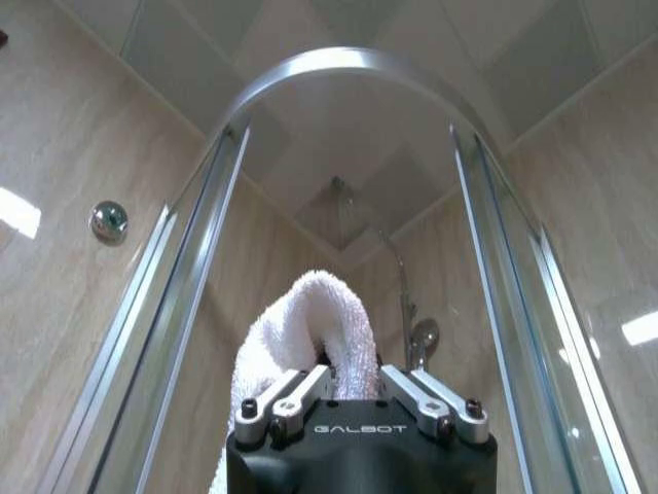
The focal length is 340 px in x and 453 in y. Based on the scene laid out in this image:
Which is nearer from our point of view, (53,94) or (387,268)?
(53,94)

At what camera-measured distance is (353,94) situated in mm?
1137

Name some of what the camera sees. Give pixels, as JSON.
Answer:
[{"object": "white towel", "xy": [309, 336]}]

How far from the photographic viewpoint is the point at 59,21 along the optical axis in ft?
3.555

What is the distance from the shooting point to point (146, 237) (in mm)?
1035

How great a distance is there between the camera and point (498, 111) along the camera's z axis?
116.3 cm

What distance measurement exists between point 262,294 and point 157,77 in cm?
70.4

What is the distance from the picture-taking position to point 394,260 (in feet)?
4.786

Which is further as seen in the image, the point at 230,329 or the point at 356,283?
the point at 356,283

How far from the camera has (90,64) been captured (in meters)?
1.109

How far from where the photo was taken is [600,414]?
718 millimetres

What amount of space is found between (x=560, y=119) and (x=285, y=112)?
0.950m

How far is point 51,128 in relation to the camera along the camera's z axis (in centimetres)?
95.4

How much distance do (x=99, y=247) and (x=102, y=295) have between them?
11.1cm

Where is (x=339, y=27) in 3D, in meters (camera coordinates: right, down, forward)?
(0.025, -0.533, 1.051)

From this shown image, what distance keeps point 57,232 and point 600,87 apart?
5.353 feet

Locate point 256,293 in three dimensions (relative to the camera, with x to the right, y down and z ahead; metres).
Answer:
(-0.279, 0.114, 1.241)

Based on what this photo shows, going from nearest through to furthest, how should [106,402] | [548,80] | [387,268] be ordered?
1. [106,402]
2. [548,80]
3. [387,268]
